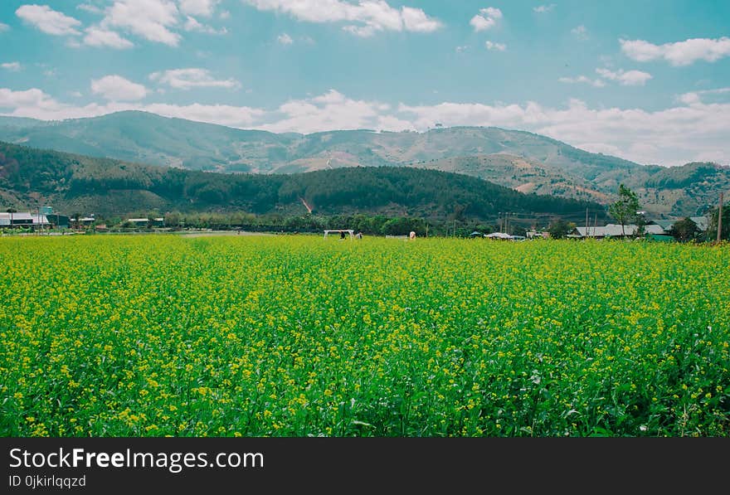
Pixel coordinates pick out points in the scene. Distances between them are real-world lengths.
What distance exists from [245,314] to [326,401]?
17.4ft

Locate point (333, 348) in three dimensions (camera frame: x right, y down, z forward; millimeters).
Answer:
(-530, 1679, 8844)

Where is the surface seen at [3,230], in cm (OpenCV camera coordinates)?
(-5350, -258, 7894)

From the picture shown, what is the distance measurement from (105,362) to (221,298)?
4.88 m

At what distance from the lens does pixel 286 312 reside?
39.1ft

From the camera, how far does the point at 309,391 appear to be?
23.4 feet

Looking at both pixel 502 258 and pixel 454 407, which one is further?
pixel 502 258

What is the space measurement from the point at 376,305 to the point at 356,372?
5092 millimetres

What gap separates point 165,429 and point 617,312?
9622mm

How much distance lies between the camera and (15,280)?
16.8 m

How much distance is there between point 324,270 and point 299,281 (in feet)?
8.71

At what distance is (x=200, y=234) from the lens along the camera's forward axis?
2790 inches

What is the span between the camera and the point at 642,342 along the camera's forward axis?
361 inches

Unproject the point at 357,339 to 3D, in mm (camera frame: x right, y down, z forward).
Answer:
(-136, 1773, 10266)

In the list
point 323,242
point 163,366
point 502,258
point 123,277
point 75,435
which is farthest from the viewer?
point 323,242

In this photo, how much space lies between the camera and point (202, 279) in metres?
17.4

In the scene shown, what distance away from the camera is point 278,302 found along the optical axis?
510 inches

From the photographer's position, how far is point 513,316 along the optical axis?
11016 mm

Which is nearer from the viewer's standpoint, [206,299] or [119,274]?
[206,299]

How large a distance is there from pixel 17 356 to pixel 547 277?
14.5 metres

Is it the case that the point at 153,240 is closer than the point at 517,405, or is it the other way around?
the point at 517,405

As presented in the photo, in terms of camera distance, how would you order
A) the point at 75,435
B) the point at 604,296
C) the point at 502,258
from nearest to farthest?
1. the point at 75,435
2. the point at 604,296
3. the point at 502,258

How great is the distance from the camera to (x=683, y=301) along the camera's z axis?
41.3ft
